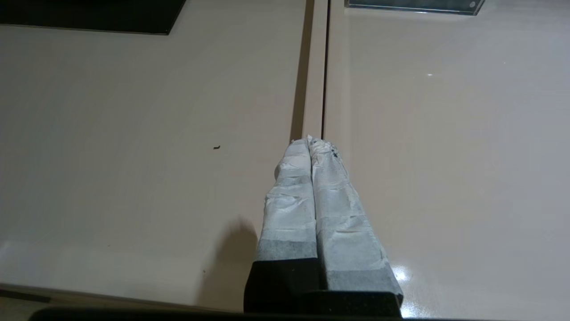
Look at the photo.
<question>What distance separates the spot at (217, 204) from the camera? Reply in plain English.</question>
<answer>Seen from the camera, the spot at (217, 204) lies at a depth of 0.223 m.</answer>
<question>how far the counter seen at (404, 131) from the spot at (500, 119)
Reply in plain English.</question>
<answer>Measured point to point, the counter seen at (404, 131) and the spot at (500, 119) are 0.091 m apart.</answer>
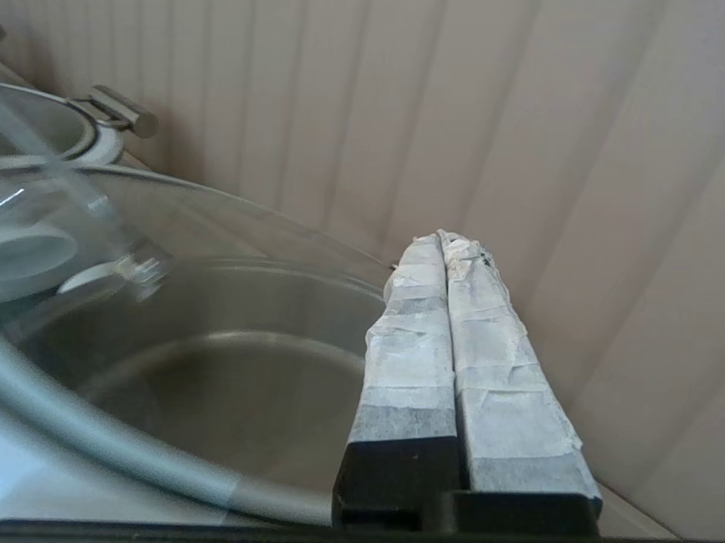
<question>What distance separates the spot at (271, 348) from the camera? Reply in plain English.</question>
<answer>Seen from the camera, the spot at (271, 348) lies at a depth of 0.416 m.</answer>
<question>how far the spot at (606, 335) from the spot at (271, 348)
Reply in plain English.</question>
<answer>Measured point to point, the spot at (606, 335) and the spot at (271, 348) are 0.269 m apart.</answer>
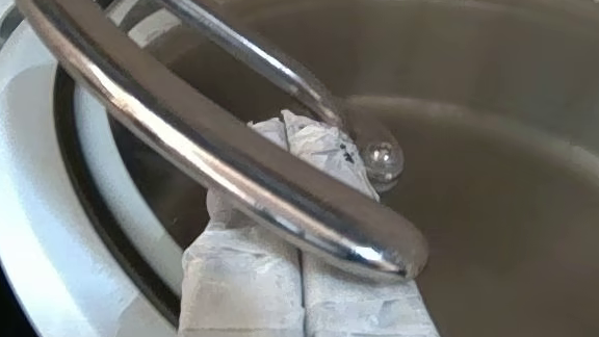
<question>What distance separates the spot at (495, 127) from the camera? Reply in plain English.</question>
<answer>Seen from the camera, the spot at (495, 127) lies at a depth of 0.344 m.</answer>
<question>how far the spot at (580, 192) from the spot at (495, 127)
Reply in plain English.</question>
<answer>Measured point to point, the spot at (580, 192) and the spot at (495, 127) are 0.050 m apart.</answer>
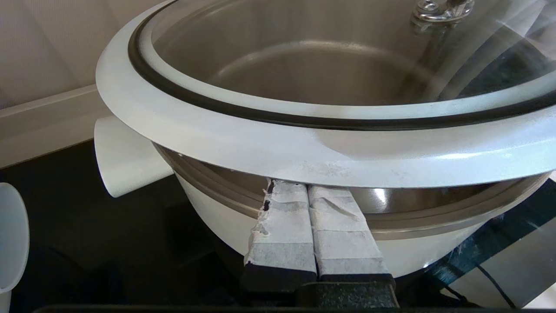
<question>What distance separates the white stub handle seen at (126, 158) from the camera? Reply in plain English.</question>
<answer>Seen from the camera, the white stub handle seen at (126, 158) lies at a depth of 0.201 m.</answer>
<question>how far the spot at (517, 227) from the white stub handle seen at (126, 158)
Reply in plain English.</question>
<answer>Measured point to point, the spot at (517, 227) and the white stub handle seen at (126, 158) are 0.349 m apart.</answer>
